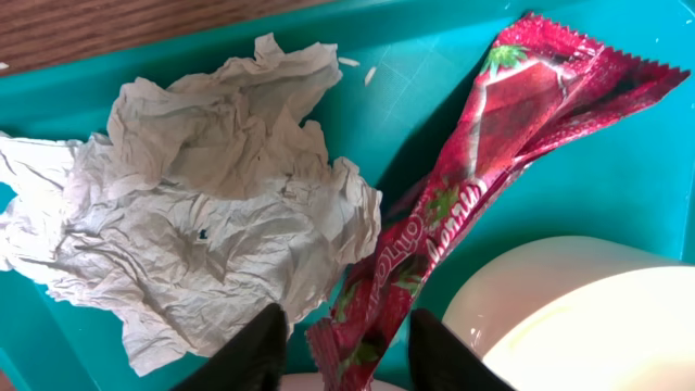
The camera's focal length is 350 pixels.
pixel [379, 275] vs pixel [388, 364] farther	pixel [388, 364]
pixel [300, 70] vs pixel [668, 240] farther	pixel [668, 240]
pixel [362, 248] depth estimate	4.1 in
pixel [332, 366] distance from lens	3.8 in
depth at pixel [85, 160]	4.5 in
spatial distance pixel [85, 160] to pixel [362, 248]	3.7 in
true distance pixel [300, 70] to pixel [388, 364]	5.3 in
